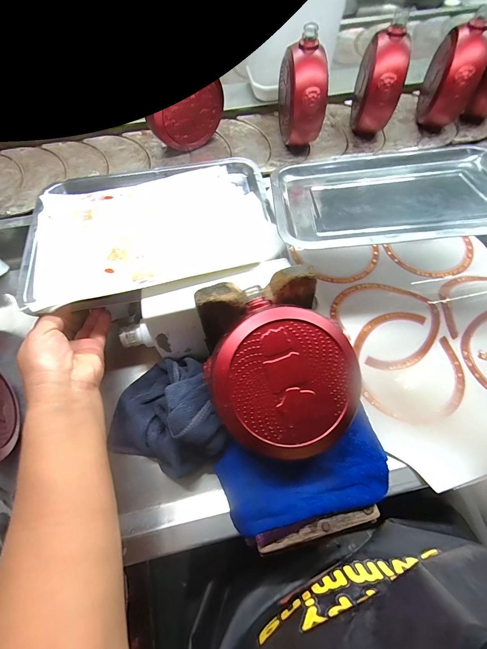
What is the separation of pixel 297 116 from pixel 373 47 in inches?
6.48

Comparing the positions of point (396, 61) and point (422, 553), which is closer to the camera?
point (422, 553)

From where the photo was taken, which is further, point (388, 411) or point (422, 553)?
point (388, 411)

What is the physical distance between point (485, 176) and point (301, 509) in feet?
1.55

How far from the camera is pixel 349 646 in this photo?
150mm

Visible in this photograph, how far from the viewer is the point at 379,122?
1.734 feet

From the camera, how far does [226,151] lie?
55.8 cm

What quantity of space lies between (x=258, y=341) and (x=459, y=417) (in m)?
0.28

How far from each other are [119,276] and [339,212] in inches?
11.69

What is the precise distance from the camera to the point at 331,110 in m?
0.61

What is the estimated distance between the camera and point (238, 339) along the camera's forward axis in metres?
0.25

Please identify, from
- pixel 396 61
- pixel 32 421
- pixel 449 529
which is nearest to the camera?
pixel 32 421

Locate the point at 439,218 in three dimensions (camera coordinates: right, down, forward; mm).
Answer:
(228, -123, 337)

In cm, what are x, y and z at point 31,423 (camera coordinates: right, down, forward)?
(-17.2, 8.0, 23.5)

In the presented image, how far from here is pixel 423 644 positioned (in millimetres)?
127

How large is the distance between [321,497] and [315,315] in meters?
0.17

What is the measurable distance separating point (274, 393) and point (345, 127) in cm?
59.4

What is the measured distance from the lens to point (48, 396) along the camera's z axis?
246 millimetres

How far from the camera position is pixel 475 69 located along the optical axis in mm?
475

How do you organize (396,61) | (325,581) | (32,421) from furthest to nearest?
(396,61) → (32,421) → (325,581)

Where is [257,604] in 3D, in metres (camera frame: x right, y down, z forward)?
(0.014, 0.283, 0.294)

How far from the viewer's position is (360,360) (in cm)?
37.3

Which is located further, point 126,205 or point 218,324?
point 126,205
